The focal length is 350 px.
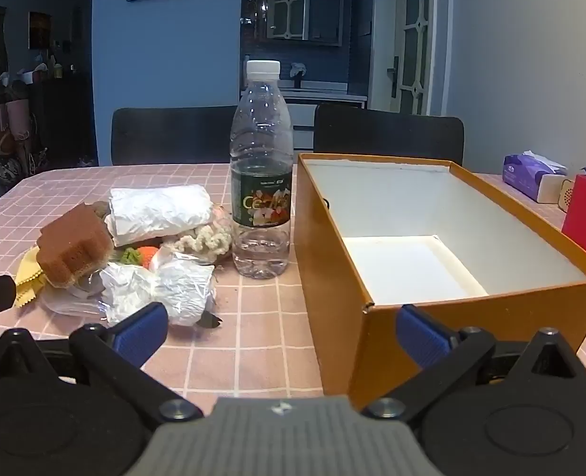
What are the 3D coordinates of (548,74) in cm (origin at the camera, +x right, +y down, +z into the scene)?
(65.2, -40.4, 65.3)

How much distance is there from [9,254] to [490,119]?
48.82 inches

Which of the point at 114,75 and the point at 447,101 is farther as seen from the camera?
the point at 114,75

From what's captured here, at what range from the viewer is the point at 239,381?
0.845 feet

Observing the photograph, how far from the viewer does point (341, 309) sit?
0.205 metres

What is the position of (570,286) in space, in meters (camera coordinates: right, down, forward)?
(0.180, 0.033, 0.177)

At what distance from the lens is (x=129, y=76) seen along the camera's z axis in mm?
1793

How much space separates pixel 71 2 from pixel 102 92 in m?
2.338

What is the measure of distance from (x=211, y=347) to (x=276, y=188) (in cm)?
16.1

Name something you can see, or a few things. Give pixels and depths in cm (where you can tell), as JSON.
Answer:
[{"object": "clear water bottle", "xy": [261, 182]}, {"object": "orange cardboard box", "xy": [455, 305], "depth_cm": 16.5}]

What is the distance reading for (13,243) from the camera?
16.35 inches

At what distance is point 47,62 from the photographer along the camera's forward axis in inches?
99.85

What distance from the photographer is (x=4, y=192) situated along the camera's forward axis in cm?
222.4

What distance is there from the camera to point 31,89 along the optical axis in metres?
2.239

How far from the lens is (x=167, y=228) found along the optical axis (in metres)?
0.361

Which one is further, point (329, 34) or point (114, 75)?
point (329, 34)

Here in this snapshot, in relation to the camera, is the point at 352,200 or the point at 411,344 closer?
the point at 411,344

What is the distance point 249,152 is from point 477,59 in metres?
1.047
